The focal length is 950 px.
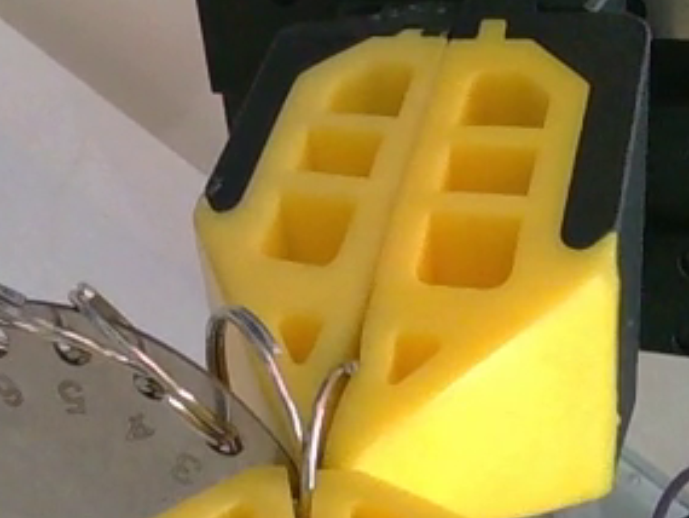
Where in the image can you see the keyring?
(308, 456)

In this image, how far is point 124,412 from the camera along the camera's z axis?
10.1 centimetres

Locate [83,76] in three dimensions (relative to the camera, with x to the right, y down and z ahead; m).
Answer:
(-0.203, -0.142, 0.720)

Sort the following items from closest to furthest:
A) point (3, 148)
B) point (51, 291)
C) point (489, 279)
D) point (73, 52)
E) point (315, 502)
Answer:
point (315, 502) < point (489, 279) < point (51, 291) < point (3, 148) < point (73, 52)

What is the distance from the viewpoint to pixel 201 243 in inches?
4.50

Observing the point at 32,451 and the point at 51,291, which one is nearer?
the point at 32,451

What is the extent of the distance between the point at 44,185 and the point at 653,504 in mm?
516

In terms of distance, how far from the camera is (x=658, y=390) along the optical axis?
2.521 ft

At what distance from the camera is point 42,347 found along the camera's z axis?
0.10m

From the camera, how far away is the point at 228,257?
0.11 meters

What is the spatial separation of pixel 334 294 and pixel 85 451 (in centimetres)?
3.2

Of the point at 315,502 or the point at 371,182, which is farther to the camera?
the point at 371,182

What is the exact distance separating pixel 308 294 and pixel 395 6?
0.06 metres

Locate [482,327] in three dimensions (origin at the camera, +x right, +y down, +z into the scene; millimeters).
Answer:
(14, 7, 99)

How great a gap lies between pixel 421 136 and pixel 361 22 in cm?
3.0

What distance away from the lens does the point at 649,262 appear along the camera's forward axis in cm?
15.8

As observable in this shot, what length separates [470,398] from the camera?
9.9 cm

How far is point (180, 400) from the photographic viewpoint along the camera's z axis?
99mm
